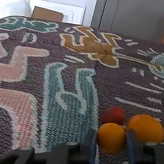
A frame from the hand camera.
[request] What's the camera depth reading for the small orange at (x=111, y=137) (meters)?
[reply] about 0.133 metres
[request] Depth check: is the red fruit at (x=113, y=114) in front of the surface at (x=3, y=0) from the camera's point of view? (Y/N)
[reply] Y
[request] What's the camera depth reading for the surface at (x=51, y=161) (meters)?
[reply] about 0.085 metres
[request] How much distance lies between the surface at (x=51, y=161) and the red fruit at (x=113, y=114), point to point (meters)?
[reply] about 0.131 metres
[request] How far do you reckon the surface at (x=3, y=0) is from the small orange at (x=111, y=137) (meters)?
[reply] about 1.733 metres
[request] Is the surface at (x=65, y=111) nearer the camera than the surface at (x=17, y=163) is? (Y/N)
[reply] N
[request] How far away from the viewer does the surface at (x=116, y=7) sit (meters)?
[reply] about 1.578 metres
